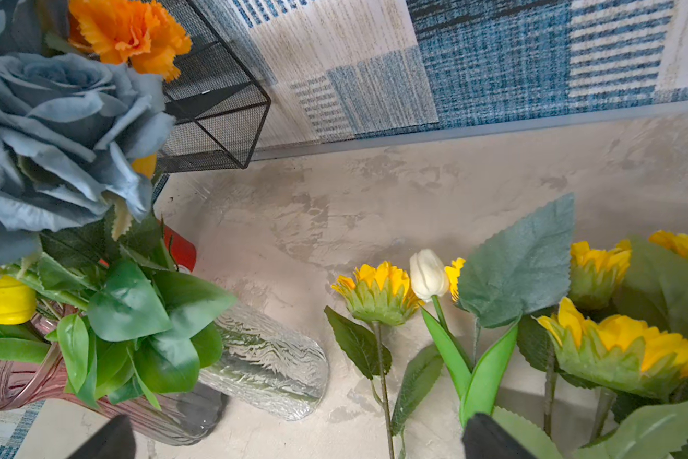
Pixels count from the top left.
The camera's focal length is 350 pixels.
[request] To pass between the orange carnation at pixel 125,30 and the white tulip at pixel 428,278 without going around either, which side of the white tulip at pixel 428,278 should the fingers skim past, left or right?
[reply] Left.
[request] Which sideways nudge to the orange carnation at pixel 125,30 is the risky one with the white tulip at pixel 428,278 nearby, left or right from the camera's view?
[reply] Right.
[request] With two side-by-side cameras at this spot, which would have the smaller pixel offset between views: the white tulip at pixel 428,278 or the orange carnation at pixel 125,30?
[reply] The white tulip.
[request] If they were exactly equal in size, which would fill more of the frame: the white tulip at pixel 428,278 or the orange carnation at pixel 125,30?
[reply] The orange carnation.
